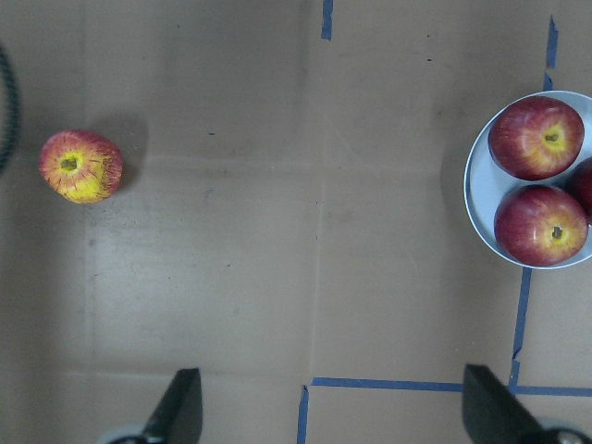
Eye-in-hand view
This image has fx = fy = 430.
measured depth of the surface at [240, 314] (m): 0.474
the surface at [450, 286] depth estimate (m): 0.473
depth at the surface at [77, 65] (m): 0.441
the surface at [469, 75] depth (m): 0.447
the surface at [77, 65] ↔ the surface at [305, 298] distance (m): 0.342
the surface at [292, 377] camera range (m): 0.483
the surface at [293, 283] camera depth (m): 0.471
